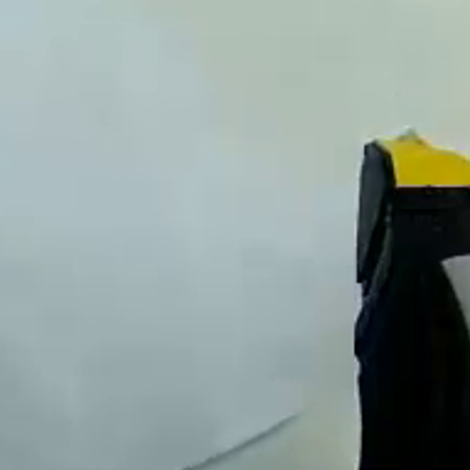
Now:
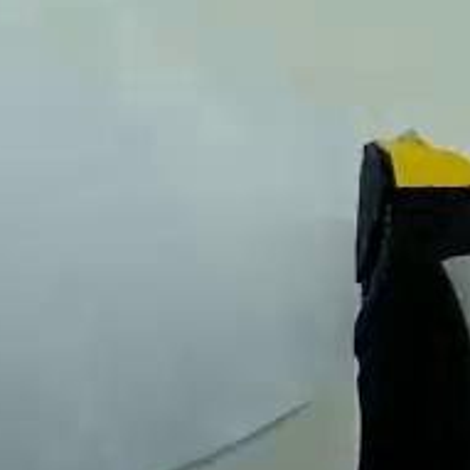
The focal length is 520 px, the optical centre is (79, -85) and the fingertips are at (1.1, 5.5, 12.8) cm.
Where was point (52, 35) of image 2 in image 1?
[58, 61]
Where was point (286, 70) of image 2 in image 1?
[286, 93]
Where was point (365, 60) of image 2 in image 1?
[364, 84]
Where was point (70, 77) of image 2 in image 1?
[74, 101]
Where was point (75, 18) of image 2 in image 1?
[80, 44]
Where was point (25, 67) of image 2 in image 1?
[31, 91]
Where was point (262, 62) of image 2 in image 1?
[262, 86]
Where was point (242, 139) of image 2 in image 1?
[242, 157]
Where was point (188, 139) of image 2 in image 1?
[189, 158]
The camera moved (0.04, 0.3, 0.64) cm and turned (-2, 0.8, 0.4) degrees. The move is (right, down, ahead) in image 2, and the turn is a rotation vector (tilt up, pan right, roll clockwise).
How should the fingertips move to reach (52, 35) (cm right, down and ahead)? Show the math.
Match in image 1: (58, 61)
Lens distortion: small
With the camera's turn undone = (58, 61) rotated by (2, -0.8, -0.4) degrees = (52, 42)
Shift in y = 42 - 35 = 7 px, too small to triangulate
Estimated depth ≈ 21.0 cm
Right of the camera ≈ -1.1 cm
Down from the camera ≈ 5.0 cm
Offset = (right, down, depth) - fingertips = (-1.1, 5.0, 21.0) - (1.1, 5.5, 12.8) = (-2.2, -0.5, 8.2) cm
Would the fingertips close on that exact spot? no
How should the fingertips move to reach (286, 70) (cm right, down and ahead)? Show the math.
Match in image 1: (286, 93)
Lens distortion: too large to triangulate
Estimated depth ≈ 18.2 cm
Right of the camera ≈ 8.0 cm
Down from the camera ≈ 5.9 cm
Offset = (right, down, depth) - fingertips = (8.0, 5.9, 18.2) - (1.1, 5.5, 12.8) = (6.9, 0.4, 5.4) cm
Would the fingertips close on that exact spot? no
